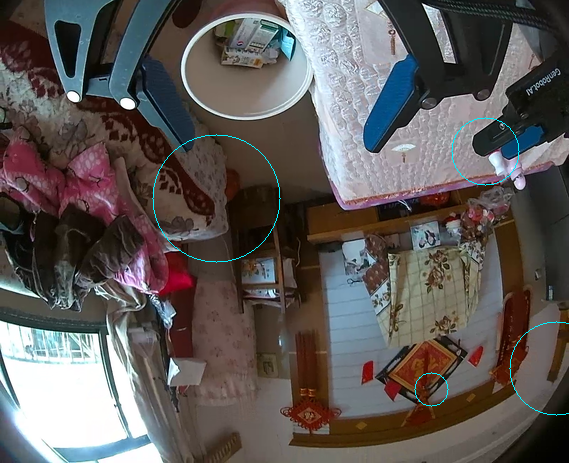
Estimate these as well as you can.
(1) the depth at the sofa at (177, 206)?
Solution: approx. 678 millimeters
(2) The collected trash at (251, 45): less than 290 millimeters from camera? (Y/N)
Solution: N
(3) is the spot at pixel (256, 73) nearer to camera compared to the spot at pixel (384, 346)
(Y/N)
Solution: Y
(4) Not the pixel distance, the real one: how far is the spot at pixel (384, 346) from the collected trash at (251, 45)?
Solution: approx. 2091 millimeters
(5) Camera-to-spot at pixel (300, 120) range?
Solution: approx. 1024 millimeters
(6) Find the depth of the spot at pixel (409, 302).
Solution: approx. 1396 millimeters
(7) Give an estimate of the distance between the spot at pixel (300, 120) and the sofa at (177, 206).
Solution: approx. 706 millimeters
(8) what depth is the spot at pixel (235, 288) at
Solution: approx. 1641 millimeters
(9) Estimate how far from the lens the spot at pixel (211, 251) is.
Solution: approx. 1636 millimeters
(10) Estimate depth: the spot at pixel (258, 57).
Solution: approx. 496 millimeters
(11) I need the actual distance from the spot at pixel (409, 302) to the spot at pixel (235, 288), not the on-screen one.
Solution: approx. 1389 millimeters
